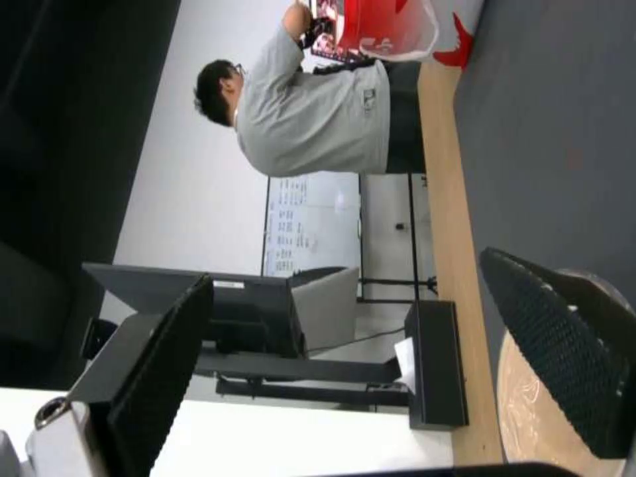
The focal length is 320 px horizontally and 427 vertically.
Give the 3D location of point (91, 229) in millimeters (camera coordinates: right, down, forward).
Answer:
(-2100, -84, 2974)

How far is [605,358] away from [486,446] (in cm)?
60.7

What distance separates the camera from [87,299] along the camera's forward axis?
2848 millimetres

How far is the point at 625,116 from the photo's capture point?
0.986 feet

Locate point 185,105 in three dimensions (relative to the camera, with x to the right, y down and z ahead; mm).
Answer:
(-1473, -1139, 3577)

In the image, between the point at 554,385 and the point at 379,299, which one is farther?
the point at 379,299

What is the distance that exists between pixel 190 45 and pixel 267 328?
12.448 feet

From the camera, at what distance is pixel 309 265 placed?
9.726ft

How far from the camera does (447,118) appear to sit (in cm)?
81.7

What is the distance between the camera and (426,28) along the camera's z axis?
55.9cm

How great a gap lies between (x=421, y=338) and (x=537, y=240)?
32.4cm

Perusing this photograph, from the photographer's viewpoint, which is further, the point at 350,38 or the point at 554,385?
the point at 350,38

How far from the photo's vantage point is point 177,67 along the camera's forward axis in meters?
3.755

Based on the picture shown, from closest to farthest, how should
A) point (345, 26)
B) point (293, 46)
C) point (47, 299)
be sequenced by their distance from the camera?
point (345, 26)
point (293, 46)
point (47, 299)

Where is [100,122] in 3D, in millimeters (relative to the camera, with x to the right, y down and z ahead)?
(-2198, -904, 3234)

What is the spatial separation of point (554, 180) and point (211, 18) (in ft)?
14.537

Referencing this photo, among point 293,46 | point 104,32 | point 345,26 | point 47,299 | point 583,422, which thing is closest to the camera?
point 583,422

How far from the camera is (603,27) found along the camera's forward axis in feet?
1.071

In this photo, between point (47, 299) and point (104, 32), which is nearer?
point (47, 299)

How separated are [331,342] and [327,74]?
1274 millimetres

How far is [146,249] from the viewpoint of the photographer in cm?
305.5

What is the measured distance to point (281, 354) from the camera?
3.439ft

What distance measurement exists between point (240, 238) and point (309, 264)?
0.688 m
